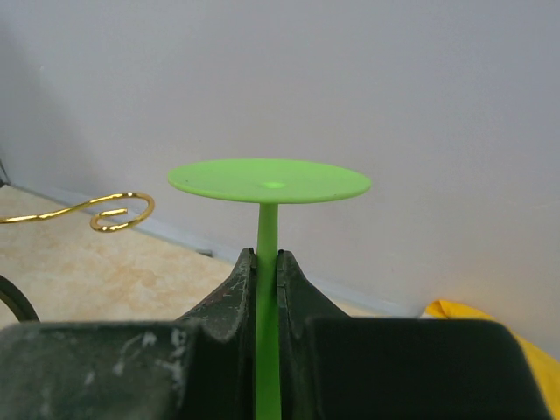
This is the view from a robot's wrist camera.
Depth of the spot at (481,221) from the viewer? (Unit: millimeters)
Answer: 372 mm
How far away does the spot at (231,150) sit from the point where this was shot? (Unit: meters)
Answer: 0.467 m
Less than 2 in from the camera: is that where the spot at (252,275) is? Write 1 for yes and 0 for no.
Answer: 0
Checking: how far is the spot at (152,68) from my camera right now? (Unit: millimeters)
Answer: 448 mm
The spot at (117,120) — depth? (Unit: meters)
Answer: 0.529 m
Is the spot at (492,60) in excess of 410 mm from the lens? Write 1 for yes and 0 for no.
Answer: 0
